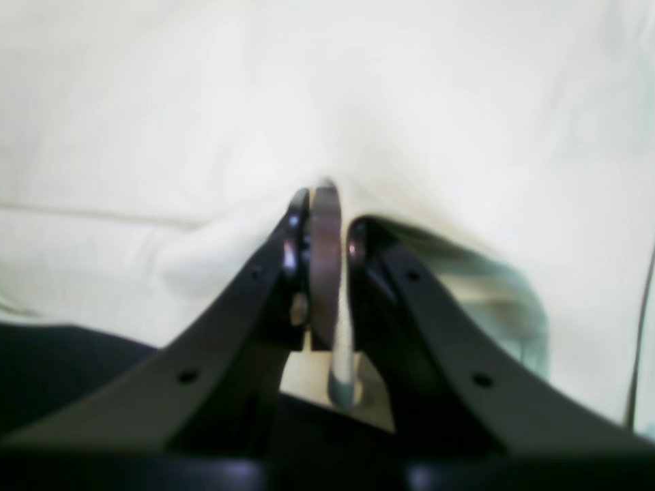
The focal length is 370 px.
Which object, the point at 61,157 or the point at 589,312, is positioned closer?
the point at 589,312

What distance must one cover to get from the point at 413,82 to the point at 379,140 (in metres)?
0.036

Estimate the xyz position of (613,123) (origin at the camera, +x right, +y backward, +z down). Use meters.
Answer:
(0.136, -0.174, -0.058)

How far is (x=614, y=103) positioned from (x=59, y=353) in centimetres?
38.7

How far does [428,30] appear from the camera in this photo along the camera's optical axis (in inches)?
7.94

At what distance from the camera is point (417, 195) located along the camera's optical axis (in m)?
0.202

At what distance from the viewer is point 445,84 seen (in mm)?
199

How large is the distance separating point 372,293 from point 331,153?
5.67 inches

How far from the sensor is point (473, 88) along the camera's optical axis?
7.65 inches

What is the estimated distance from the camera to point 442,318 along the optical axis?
0.233ft

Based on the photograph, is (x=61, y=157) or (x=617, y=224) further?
(x=61, y=157)

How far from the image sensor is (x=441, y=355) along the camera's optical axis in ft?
0.204

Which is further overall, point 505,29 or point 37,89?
point 37,89

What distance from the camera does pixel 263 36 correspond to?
9.19 inches

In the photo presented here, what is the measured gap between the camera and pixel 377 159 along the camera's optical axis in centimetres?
21.0

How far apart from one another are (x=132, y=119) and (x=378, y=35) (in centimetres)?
17.7

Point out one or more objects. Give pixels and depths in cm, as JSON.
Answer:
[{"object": "shirt", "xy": [168, 103], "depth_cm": 25.5}]

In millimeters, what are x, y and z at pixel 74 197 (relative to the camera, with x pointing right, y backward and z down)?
(-190, -283, -36)
